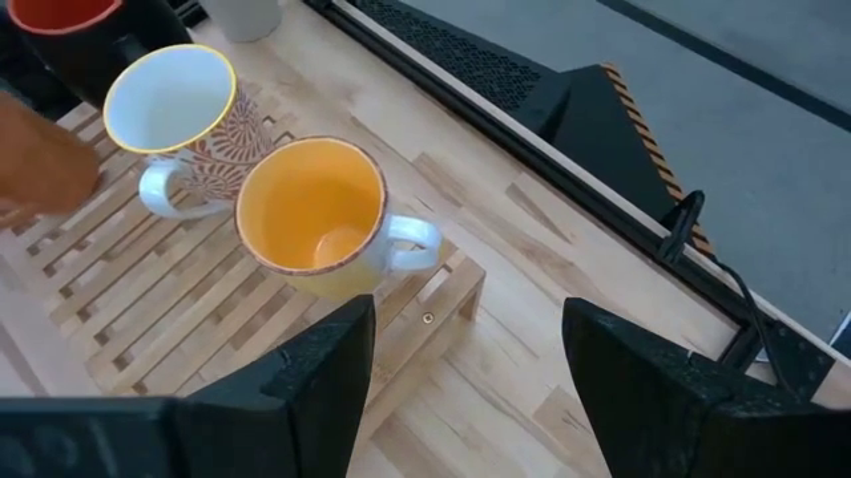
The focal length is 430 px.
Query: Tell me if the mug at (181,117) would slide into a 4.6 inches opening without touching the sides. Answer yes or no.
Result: yes
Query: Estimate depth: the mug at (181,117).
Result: It's roughly 29.9 centimetres from the lens.
